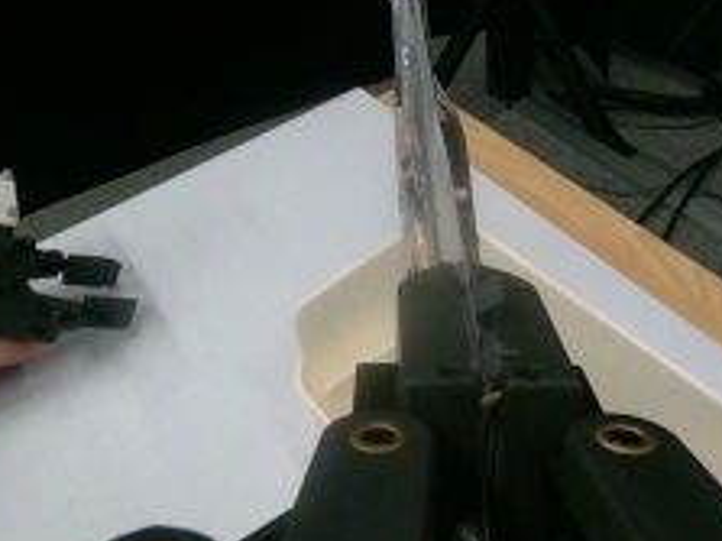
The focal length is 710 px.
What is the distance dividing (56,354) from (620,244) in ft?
1.459

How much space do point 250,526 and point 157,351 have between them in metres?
0.165

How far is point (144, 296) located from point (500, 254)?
29.5cm

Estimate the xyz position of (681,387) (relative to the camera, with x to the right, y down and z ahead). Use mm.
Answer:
(160, 58, 342)

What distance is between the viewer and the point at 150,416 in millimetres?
484

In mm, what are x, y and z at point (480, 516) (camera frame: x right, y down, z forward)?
(14, 29, 82)

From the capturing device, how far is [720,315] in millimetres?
494

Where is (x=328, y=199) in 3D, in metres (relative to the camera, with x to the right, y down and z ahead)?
(-0.027, -0.062, 0.618)

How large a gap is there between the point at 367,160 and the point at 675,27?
4.332 ft

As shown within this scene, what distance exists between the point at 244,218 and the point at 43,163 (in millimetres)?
815

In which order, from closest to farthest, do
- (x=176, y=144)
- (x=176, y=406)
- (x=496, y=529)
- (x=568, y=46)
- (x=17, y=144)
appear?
(x=496, y=529), (x=176, y=406), (x=17, y=144), (x=176, y=144), (x=568, y=46)

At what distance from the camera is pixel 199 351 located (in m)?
0.518

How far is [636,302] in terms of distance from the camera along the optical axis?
48.8cm

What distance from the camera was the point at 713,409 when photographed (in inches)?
13.04

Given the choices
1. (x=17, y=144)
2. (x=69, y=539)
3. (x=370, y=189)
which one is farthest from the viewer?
(x=17, y=144)

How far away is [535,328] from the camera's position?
9.0cm

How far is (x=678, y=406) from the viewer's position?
351 mm

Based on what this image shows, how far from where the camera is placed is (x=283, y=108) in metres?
1.476

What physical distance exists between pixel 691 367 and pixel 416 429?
1.404 ft

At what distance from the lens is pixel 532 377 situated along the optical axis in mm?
80

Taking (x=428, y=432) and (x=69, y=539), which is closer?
(x=428, y=432)

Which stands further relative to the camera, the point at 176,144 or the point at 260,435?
the point at 176,144

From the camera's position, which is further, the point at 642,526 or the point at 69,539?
the point at 69,539
